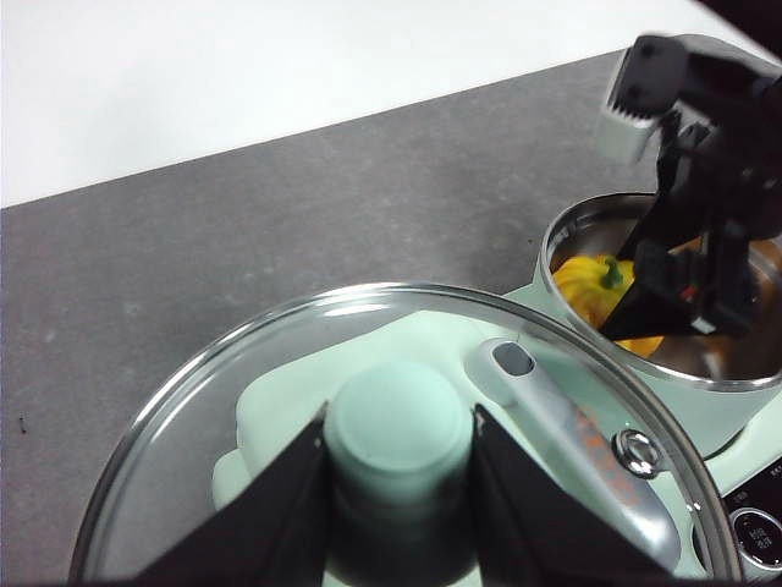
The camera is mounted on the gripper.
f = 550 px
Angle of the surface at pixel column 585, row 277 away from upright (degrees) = 81
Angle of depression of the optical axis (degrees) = 47
